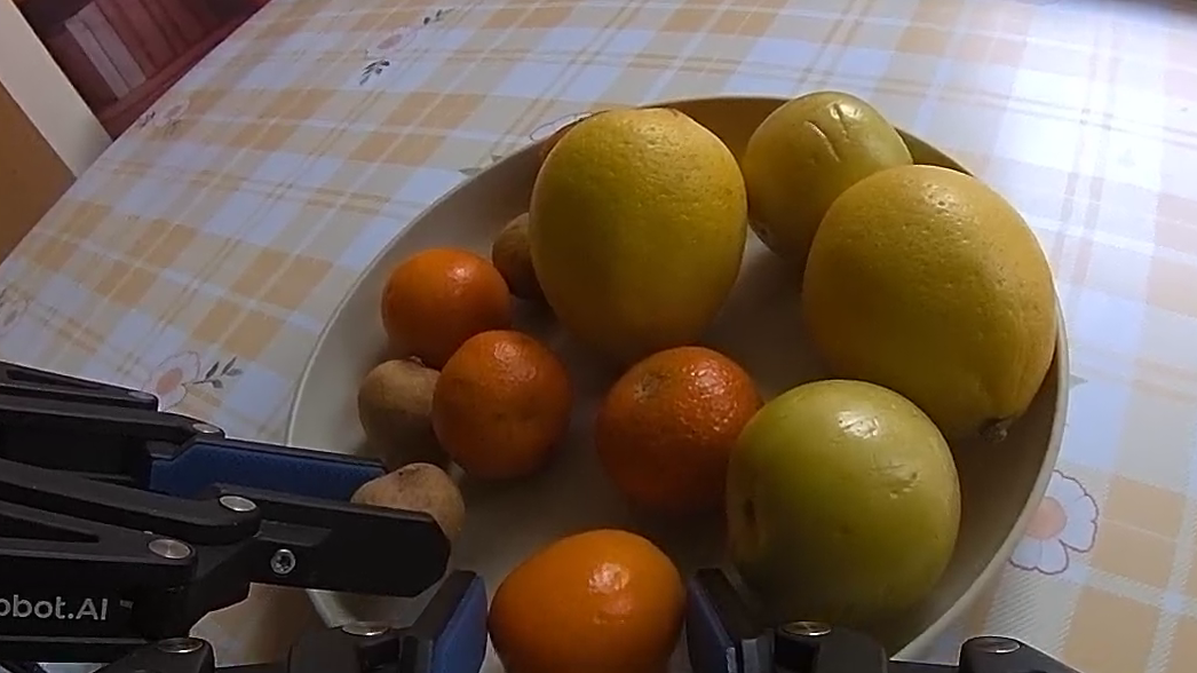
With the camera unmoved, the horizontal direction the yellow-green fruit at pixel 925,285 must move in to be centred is left.
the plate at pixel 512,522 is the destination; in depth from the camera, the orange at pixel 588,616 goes farther
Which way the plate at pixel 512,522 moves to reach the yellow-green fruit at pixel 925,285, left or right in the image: right.
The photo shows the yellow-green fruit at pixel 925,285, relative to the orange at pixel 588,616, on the right.
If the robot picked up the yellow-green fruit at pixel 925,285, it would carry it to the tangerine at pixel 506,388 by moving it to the left in the frame.
